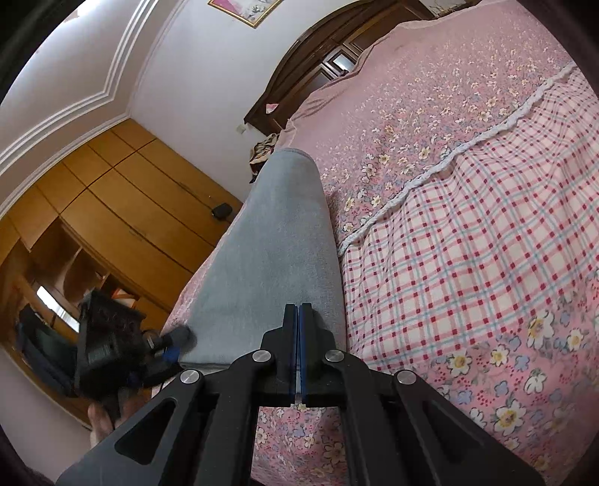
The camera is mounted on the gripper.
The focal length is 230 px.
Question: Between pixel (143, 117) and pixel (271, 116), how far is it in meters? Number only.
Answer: 1.88

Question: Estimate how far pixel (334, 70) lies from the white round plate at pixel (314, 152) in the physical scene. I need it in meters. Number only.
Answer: not in frame

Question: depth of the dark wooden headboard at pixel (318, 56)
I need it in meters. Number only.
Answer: 1.59

